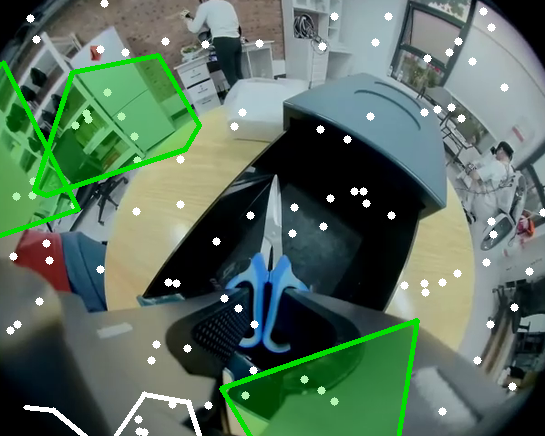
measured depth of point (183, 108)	156.0 cm.
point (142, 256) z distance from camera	12.8 cm.
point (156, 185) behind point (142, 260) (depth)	3.6 cm.
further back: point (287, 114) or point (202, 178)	Point (202, 178).
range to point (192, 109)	164.2 cm.
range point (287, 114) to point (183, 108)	258.1 cm.
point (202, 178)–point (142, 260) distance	13.2 cm.
